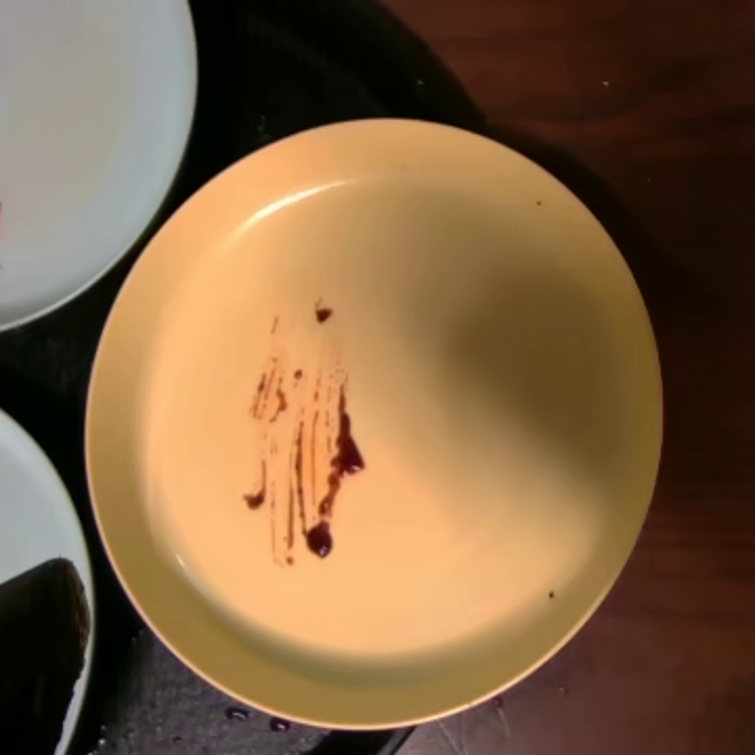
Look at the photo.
The lateral and vertical move bringing the gripper in line with the yellow plate at pixel (380, 292) is 11 mm to the left and 4 mm up.
